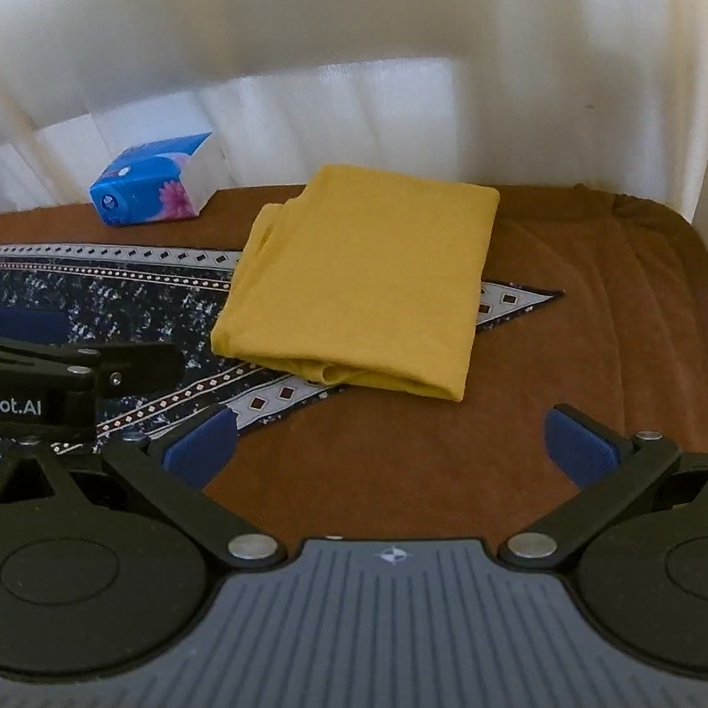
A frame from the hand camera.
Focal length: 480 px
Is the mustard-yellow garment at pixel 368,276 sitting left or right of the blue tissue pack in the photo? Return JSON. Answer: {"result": "right"}
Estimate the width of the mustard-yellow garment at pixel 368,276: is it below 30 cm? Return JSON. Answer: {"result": true}
